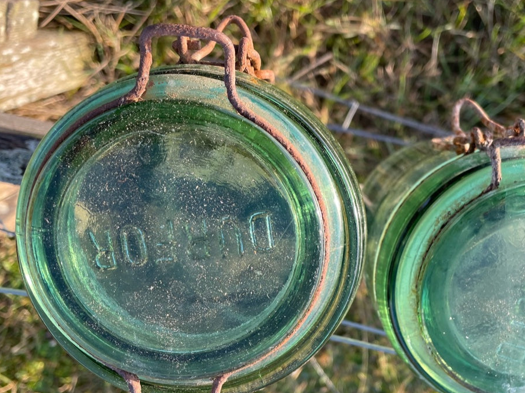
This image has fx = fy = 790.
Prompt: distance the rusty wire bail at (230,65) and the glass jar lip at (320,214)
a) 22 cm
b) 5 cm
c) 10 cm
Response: b

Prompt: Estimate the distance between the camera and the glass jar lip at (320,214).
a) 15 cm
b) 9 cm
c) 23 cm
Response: c

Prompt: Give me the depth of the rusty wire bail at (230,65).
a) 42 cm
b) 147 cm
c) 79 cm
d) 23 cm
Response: d

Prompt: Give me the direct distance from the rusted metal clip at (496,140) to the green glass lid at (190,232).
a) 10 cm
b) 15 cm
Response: a

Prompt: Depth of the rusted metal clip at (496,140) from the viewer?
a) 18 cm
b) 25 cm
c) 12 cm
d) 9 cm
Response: b

